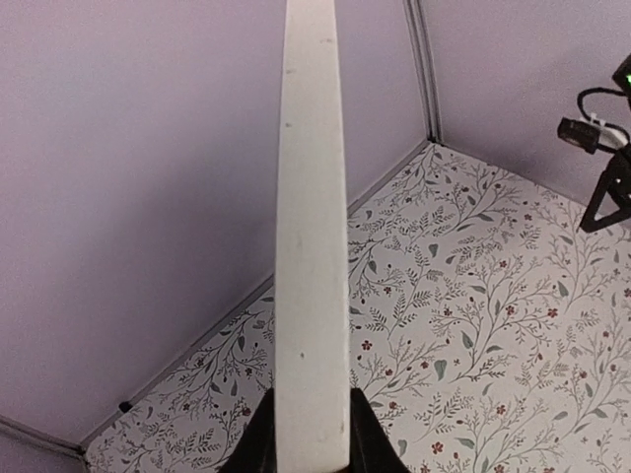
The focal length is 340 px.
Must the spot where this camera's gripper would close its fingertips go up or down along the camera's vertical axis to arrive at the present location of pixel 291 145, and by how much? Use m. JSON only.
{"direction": "up", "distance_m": 0.074}

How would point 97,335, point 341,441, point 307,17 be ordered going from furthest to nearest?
point 97,335 → point 307,17 → point 341,441

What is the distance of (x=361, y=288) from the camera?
59.1 centimetres

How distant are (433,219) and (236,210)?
379 millimetres

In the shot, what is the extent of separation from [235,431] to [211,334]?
0.20 m

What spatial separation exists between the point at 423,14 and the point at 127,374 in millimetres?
974

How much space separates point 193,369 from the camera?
0.58 metres

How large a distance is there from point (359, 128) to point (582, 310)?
545mm

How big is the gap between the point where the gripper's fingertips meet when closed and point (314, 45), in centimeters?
11.0

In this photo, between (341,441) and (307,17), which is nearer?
(341,441)

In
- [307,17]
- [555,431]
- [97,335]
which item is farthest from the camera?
[97,335]

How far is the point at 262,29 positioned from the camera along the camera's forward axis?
17.72 inches

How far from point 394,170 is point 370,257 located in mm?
251

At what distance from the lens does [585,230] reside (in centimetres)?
28.4

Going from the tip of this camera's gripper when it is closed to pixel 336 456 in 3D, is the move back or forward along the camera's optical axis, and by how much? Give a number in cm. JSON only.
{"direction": "back", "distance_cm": 2.8}

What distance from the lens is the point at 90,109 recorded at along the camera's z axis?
1.156 ft

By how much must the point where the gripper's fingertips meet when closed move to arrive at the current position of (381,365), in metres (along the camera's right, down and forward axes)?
(0.106, 0.155, 0.394)

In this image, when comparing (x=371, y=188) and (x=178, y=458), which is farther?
(x=371, y=188)

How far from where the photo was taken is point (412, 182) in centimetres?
72.4

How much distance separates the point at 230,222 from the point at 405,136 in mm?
470

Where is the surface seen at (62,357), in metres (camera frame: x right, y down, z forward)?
(-0.440, 0.221, 0.451)

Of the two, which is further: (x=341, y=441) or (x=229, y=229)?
(x=229, y=229)

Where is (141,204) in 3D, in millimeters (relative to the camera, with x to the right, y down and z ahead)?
(-254, -41, 455)

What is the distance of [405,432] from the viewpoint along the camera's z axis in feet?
1.33

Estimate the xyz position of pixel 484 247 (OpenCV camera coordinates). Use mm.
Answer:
(314, 29, 558)

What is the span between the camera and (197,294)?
0.59 metres

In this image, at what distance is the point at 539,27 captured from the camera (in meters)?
0.43
